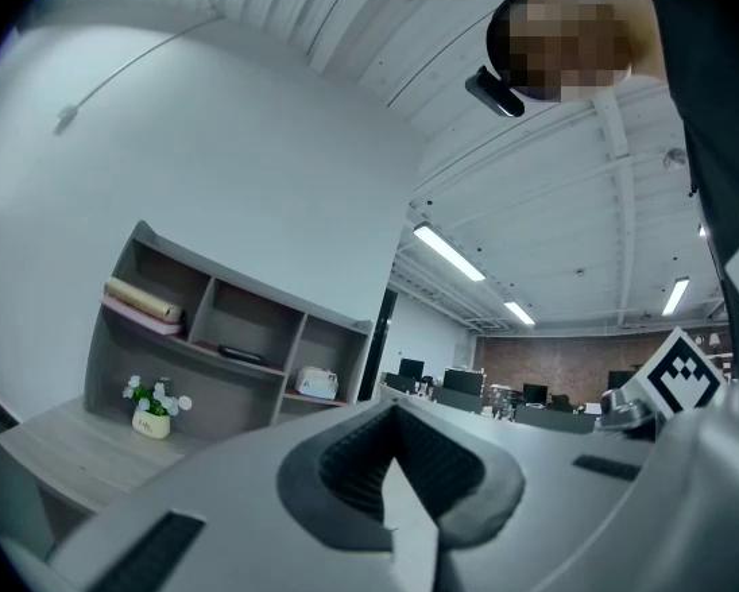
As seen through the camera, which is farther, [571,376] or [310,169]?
[571,376]

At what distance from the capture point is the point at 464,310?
4049mm

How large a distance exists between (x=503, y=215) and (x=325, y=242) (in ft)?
6.293

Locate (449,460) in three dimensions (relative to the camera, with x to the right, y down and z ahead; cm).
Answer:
(3.0, 6.5, 6.2)

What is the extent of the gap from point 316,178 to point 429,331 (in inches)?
148.27

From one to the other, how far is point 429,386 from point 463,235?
2.203 metres

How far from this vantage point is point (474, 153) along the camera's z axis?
1326mm

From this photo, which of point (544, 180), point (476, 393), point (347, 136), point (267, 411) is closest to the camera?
point (267, 411)

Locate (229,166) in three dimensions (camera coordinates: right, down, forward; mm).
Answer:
(-554, -506, 653)

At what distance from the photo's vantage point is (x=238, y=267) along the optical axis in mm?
652

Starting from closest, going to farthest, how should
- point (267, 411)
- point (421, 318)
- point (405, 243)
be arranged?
1. point (267, 411)
2. point (405, 243)
3. point (421, 318)

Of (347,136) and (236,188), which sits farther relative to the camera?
(347,136)

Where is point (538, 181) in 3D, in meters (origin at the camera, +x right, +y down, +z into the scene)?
(1.414, -1.008, 1.272)

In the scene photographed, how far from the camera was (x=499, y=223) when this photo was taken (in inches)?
74.29

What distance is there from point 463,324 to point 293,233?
4.553m

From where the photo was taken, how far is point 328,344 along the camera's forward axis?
2.584 feet

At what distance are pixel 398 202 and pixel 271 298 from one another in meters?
0.863

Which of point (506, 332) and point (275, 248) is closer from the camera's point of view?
point (275, 248)

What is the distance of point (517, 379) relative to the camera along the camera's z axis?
11.898 feet

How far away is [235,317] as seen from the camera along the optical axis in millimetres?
631

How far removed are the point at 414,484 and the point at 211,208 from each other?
2.945 ft

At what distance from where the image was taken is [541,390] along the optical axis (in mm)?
2918

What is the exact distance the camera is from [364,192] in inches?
38.41
